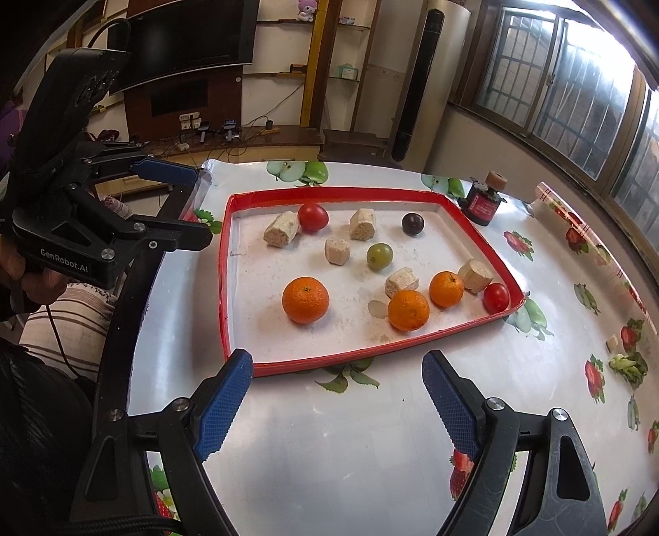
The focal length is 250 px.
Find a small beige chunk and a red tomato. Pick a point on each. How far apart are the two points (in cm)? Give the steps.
Small beige chunk: at (280, 233), depth ≈ 23.8 cm
Red tomato: at (312, 215), depth ≈ 26.3 cm
Difference across the image ≈ 3.8 cm
Depth difference = 26.3 − 23.8 = 2.5 cm
Straight-line distance = √(difference across the image² + depth difference²) = √(3.8² + 2.5²) = 4.5 cm
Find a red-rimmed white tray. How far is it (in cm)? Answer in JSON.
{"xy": [255, 270], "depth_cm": 23.2}
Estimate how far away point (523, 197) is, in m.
1.16
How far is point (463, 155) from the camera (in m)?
1.58
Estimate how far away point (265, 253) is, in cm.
24.8
